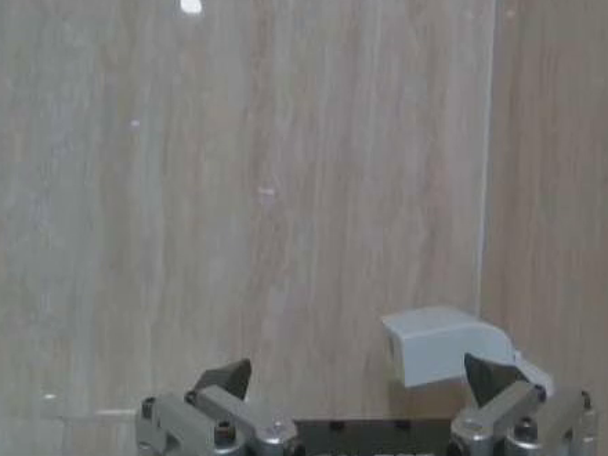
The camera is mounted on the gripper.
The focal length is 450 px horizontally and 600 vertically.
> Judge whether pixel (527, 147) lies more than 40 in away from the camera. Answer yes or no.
no
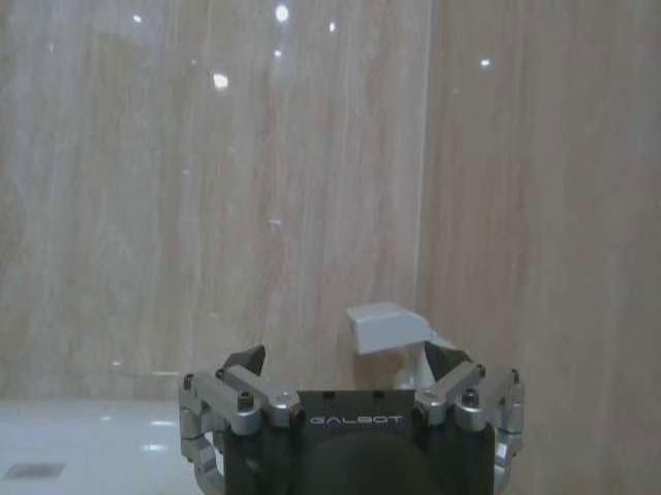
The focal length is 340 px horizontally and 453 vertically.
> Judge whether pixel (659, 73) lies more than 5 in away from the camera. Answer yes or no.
yes
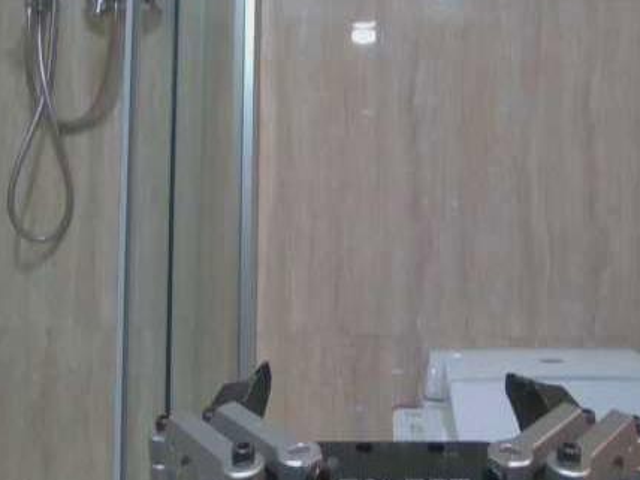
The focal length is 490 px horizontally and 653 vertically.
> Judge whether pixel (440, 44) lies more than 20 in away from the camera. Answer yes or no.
yes
